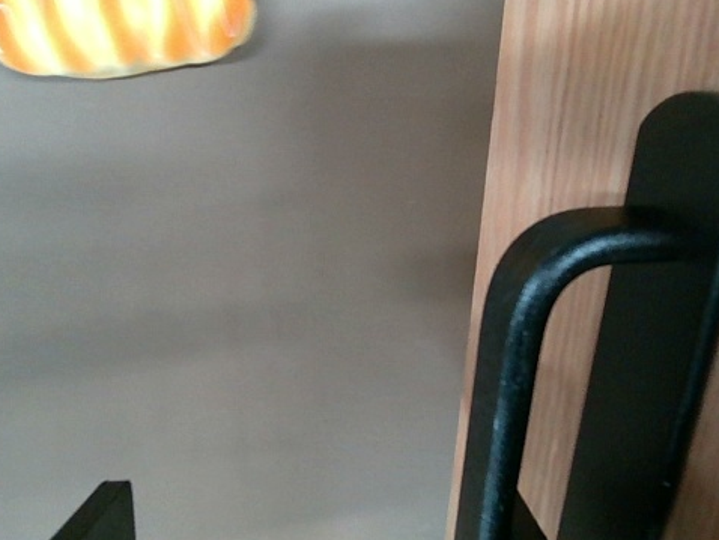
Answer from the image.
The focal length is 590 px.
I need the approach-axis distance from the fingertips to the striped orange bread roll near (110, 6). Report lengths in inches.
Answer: 5.5 in from the fingertips.
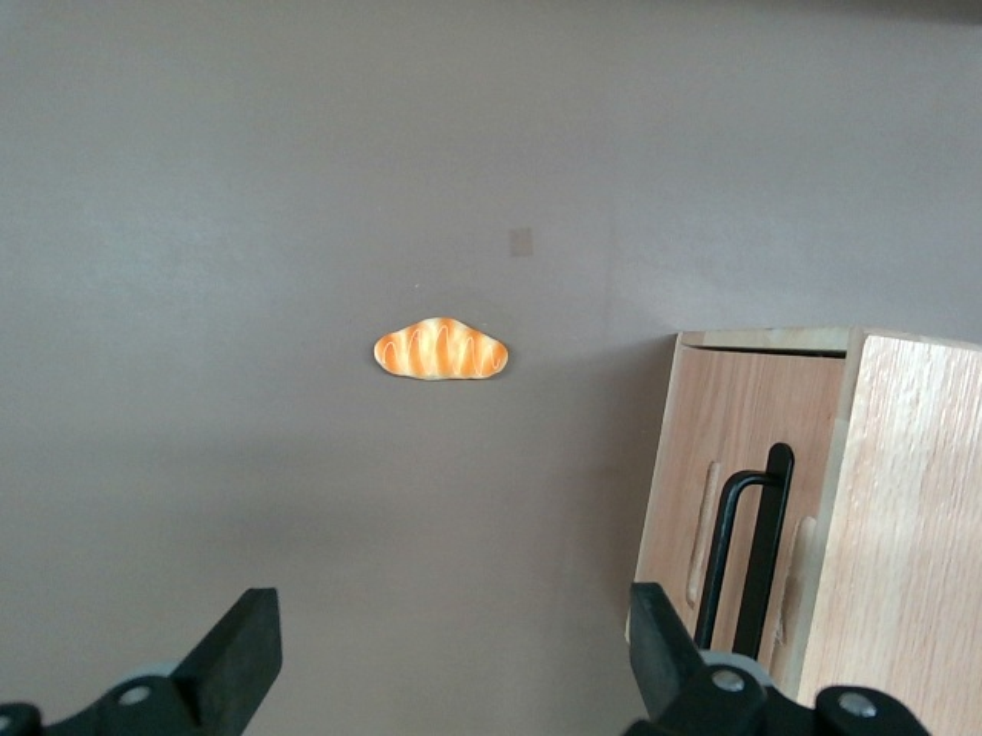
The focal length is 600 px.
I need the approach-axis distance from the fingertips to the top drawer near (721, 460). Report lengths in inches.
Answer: 11.9 in from the fingertips.
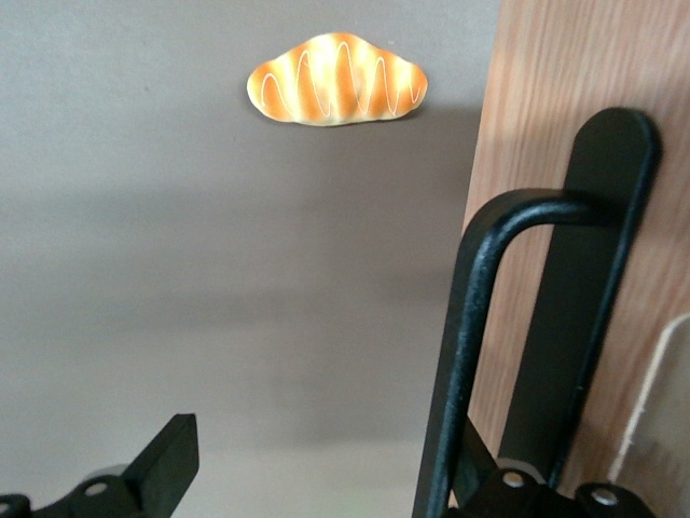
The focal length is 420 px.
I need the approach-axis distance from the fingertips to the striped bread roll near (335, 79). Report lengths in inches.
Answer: 6.4 in from the fingertips.
